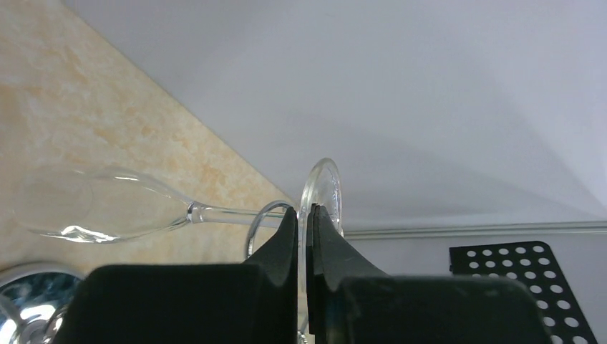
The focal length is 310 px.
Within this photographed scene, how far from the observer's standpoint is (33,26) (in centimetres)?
36.7

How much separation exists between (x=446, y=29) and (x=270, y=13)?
0.229 metres

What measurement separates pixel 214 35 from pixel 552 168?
0.754m

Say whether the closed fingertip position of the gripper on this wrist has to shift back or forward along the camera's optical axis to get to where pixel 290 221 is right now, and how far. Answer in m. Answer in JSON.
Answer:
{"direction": "back", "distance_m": 0.028}

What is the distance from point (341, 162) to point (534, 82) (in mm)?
399

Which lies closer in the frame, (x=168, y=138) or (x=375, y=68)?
(x=375, y=68)

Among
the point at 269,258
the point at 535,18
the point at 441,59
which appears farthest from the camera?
the point at 441,59

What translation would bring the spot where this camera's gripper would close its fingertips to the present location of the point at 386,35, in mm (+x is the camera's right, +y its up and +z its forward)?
(104, 202, 264)

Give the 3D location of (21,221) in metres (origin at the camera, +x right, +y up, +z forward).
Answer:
(-0.316, -0.054, 0.337)

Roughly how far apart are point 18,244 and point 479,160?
78.9cm

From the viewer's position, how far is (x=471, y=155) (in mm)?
672

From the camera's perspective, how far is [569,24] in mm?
375

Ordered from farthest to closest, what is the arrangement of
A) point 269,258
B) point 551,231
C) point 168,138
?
point 551,231
point 168,138
point 269,258

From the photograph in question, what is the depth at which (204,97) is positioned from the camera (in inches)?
21.86

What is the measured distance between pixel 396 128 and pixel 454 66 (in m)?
0.175

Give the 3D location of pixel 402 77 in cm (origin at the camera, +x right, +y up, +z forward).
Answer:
(14.7, 14.7, 48.2)

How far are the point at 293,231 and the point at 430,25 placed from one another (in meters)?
0.390

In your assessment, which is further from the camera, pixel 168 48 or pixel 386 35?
pixel 168 48

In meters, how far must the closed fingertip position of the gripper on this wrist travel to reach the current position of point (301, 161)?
0.602

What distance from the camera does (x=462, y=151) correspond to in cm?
65.9

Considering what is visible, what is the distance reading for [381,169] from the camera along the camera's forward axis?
0.758 meters

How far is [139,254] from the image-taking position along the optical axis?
466mm

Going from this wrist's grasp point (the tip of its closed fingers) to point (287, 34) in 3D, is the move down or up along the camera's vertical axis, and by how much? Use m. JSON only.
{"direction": "up", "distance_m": 0.208}

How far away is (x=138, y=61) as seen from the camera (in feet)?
1.598

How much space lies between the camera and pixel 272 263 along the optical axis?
8.1 cm

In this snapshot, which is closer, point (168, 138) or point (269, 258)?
point (269, 258)

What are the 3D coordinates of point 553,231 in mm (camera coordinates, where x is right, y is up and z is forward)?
(783, -191, 976)
